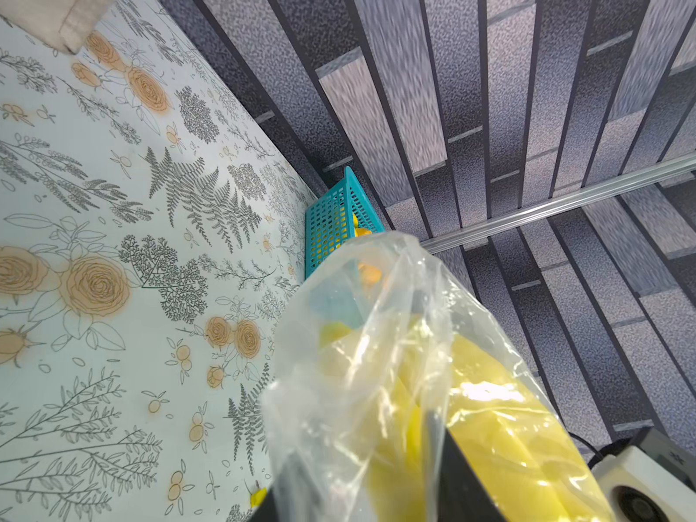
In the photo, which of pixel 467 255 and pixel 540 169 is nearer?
pixel 540 169

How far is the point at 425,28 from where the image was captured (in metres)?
0.434

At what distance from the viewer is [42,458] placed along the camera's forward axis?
16.9 cm

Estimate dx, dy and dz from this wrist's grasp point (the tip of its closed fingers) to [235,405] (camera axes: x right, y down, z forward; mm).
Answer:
(-114, 80, 197)

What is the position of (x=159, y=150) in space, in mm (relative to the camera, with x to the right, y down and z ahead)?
(-179, -99, 296)

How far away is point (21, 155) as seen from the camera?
0.650 feet

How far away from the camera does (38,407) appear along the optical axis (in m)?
0.173

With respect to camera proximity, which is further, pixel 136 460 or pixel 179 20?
pixel 179 20

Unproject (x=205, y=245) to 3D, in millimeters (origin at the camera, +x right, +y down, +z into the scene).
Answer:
(-145, -14, 314)

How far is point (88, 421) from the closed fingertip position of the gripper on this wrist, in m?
0.193

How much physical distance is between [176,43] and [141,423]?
0.377 m

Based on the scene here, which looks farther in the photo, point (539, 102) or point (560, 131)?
point (560, 131)

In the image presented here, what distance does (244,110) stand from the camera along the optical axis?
1.513ft

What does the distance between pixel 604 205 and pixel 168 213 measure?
981mm

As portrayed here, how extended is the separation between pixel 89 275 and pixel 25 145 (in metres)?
0.083

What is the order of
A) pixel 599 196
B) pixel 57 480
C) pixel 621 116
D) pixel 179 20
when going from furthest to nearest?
1. pixel 599 196
2. pixel 621 116
3. pixel 179 20
4. pixel 57 480

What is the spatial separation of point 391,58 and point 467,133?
229 mm

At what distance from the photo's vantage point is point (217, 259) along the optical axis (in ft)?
1.065

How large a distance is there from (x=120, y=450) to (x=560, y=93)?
2.542ft

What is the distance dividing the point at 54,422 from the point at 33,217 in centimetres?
11.4

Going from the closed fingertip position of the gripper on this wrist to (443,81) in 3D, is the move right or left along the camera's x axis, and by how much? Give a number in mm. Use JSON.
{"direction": "right", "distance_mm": 163}

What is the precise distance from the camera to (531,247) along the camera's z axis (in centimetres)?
78.7

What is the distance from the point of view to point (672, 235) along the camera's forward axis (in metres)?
0.646

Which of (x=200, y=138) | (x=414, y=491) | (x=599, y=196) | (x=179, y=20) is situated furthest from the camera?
(x=599, y=196)

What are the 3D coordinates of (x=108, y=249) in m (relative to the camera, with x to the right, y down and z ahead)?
(-0.173, -0.008, 0.228)

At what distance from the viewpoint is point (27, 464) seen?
0.164m

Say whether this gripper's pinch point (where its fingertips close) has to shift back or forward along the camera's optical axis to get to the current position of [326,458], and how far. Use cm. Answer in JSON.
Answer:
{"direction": "back", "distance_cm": 1.8}
